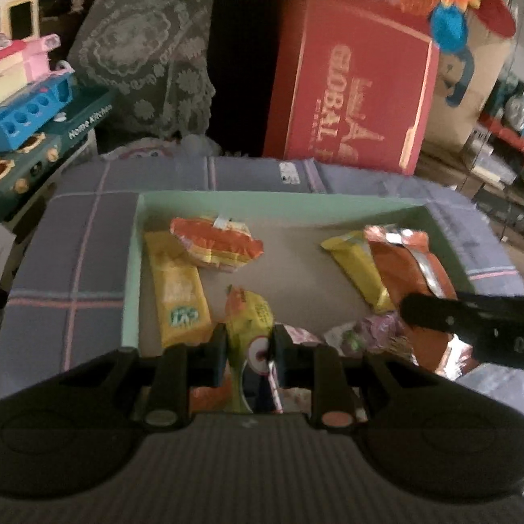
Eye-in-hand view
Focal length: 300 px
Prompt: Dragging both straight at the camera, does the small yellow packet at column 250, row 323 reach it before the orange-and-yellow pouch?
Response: yes

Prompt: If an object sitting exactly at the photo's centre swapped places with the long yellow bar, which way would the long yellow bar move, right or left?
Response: right

